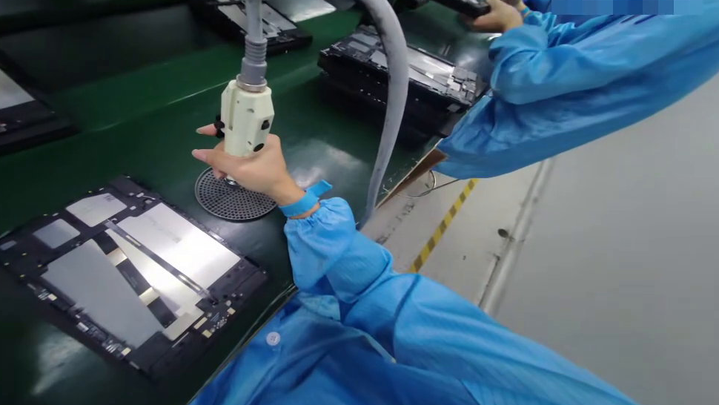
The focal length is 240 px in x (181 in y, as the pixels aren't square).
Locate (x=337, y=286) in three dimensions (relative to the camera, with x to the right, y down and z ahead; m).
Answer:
(-0.031, 0.141, 0.317)

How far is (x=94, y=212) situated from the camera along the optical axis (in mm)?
206

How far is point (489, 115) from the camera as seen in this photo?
872mm

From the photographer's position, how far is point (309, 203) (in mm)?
265

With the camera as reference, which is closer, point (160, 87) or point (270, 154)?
point (270, 154)

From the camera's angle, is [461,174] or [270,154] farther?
[461,174]

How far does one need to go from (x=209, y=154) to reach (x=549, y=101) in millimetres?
935

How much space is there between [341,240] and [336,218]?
0.03 m

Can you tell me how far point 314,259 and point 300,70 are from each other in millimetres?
472

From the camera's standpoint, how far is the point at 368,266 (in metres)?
0.30

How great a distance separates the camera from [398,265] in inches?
50.21

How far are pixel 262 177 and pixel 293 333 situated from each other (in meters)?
0.34

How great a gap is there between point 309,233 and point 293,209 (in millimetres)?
41

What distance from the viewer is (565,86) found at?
0.62m

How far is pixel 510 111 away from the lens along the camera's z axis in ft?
2.69

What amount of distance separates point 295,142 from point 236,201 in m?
0.17

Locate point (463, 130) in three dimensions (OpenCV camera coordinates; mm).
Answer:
(349, -334, 881)

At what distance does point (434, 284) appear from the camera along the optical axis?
0.30m

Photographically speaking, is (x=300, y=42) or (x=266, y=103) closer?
(x=266, y=103)

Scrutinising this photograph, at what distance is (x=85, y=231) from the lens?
199 millimetres

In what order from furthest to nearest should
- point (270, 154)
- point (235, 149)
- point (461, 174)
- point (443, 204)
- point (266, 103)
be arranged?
point (443, 204) → point (461, 174) → point (270, 154) → point (235, 149) → point (266, 103)

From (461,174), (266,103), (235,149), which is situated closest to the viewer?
(266,103)

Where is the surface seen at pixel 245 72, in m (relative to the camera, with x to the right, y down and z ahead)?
(-0.072, -0.111, 0.128)
